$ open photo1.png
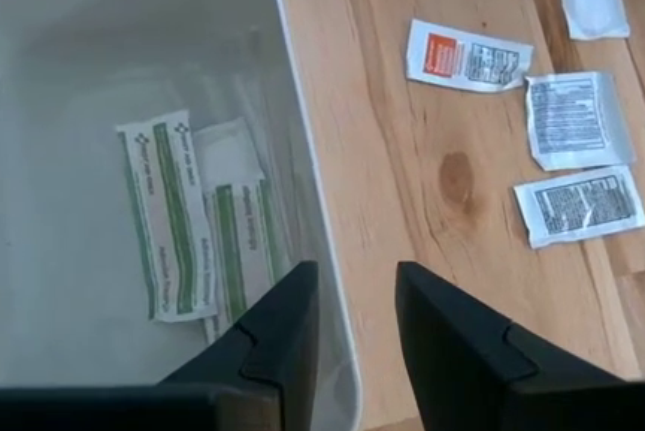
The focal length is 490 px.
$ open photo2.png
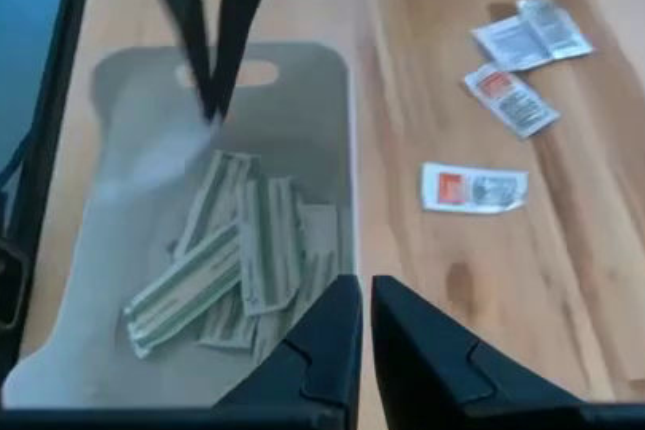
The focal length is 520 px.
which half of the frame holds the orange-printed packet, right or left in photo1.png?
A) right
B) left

A) right

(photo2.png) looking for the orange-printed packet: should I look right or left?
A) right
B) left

A) right

